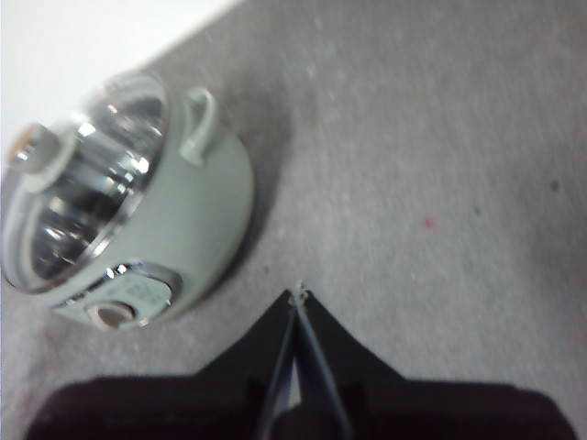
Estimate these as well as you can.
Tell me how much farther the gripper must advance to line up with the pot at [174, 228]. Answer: 0.212 metres
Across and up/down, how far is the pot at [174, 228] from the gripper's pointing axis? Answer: 0.107 metres left, then 0.064 metres down
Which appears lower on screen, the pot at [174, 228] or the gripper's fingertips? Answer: the gripper's fingertips
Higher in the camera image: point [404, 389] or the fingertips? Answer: the fingertips
